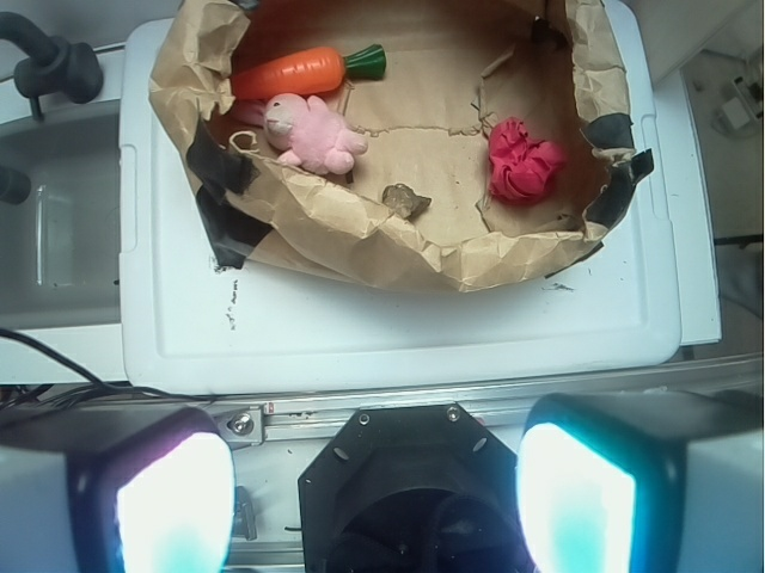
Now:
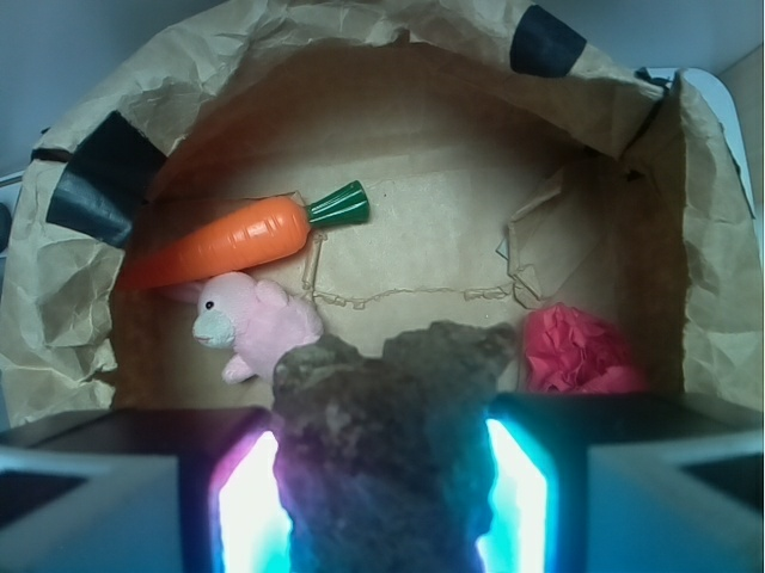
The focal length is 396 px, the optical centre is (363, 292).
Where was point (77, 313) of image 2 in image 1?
[214, 55]
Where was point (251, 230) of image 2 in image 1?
[308, 62]
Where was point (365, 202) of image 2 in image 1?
[383, 58]
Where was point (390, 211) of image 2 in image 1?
[399, 74]
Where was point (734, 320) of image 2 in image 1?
[601, 68]
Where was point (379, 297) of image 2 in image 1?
[389, 128]
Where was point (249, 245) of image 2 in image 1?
[306, 71]
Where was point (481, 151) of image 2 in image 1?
[462, 38]
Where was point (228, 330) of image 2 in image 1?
[289, 118]
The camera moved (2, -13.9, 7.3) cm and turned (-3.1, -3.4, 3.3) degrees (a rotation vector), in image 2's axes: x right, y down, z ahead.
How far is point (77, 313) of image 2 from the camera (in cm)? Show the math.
Match in image 1: (214, 55)
Lens distortion: too large to triangulate
Depth by eye ≈ 12.3 cm
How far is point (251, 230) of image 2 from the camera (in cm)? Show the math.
Match in image 1: (308, 62)
Lens distortion: small
Corrected for the turn = (308, 62) rotated by (3.1, 3.4, -3.3) degrees = (316, 37)
Parallax in y = 37 - 230 = -193 px
Pixels from centre = 37 - 292 = -255 px
Depth = (focal length · move down - pixels from centre · move ahead) / parallax = (396 · (-13.9) - (-255) · 7.3) / (-193) = (-5504.4 - (-1861.5)) / (-193) = -3642.9 / (-193) = 18.9 cm
